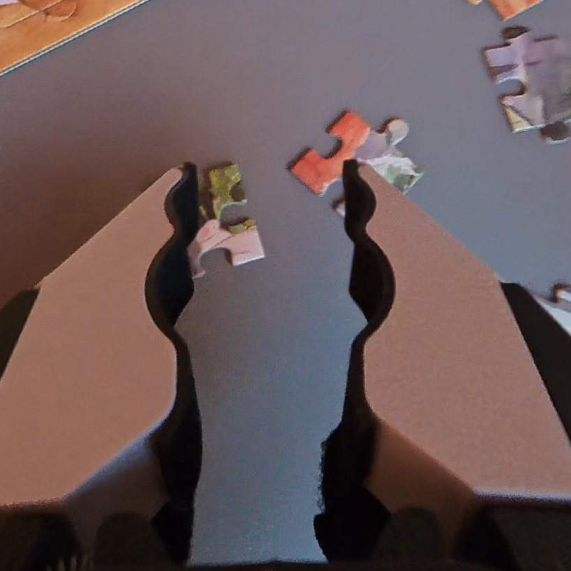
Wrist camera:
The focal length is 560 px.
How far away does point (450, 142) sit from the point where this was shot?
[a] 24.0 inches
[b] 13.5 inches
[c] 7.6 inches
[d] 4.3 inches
c

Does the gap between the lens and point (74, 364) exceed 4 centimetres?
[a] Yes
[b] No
a

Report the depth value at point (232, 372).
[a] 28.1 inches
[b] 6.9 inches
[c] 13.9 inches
b

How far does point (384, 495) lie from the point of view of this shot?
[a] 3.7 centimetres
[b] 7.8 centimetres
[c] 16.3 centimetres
b

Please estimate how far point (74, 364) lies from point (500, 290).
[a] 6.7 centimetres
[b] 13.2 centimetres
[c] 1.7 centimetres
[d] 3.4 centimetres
a

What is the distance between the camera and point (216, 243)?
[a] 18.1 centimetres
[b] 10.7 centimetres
a

